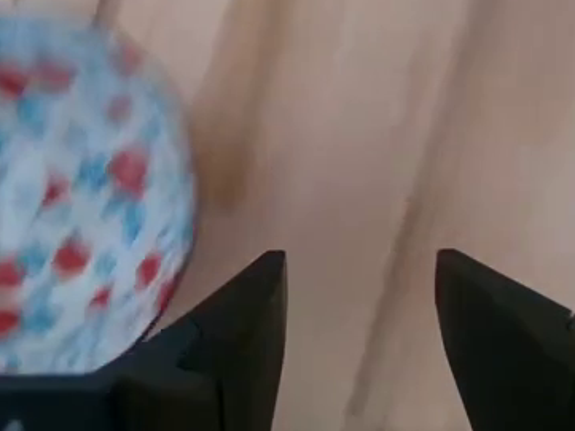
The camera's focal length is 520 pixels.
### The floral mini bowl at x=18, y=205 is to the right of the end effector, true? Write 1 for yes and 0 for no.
0

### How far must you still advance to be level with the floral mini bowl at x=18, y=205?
Around 76 mm forward.

